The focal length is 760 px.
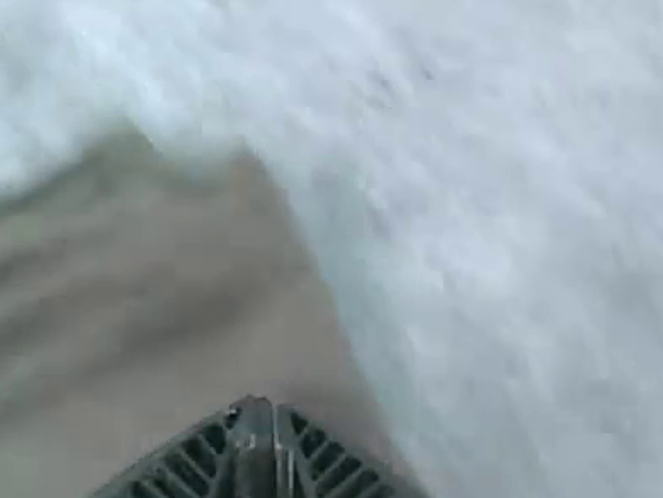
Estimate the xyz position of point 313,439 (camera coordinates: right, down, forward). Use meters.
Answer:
(-0.003, 0.030, 0.121)

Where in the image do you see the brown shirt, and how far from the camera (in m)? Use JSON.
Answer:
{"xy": [22, 400], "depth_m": 0.149}

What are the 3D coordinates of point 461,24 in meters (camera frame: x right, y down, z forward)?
(0.029, -0.050, 0.177)

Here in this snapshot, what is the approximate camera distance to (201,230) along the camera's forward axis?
0.539 feet

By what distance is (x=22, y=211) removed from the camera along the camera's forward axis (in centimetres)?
15.7

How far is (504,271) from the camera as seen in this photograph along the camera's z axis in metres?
0.178

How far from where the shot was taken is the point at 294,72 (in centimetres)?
17.0

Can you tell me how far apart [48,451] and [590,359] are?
122mm

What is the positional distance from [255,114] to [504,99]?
0.187ft

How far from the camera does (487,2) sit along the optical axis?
178 millimetres

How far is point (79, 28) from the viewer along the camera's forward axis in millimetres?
163

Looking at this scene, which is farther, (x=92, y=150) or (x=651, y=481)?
(x=651, y=481)

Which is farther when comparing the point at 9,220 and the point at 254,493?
the point at 9,220

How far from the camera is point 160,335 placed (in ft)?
0.505

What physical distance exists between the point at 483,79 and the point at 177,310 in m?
0.086

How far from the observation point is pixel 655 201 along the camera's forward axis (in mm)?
184

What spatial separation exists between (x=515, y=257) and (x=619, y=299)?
0.028 m

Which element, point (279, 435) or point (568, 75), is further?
point (568, 75)
